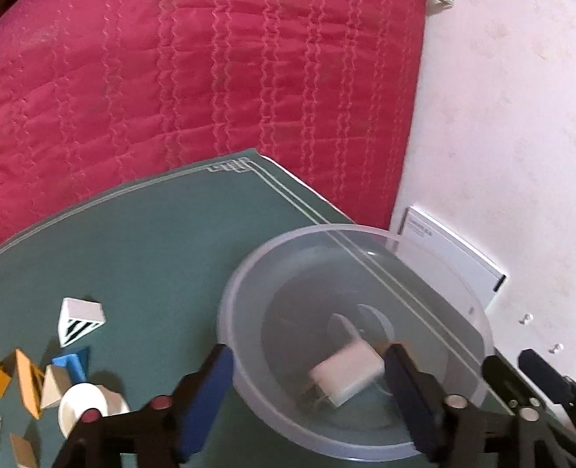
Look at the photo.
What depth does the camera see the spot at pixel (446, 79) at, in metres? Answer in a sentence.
The distance from the camera to the spot at pixel (446, 79) is 0.597 m.
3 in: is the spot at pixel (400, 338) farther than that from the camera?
yes
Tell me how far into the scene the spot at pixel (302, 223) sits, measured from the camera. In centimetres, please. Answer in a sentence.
The camera is separated from the spot at pixel (302, 223) by 34.8 cm.
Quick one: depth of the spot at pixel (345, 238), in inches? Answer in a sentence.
From where the picture was taken, the spot at pixel (345, 238) is about 11.3 in away.
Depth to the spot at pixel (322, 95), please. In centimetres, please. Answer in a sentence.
The z-distance from the camera to the spot at pixel (322, 95) is 56.7 cm.
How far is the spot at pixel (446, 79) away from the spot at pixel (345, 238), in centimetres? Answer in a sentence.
The spot at pixel (446, 79) and the spot at pixel (345, 238) are 68.5 cm apart.
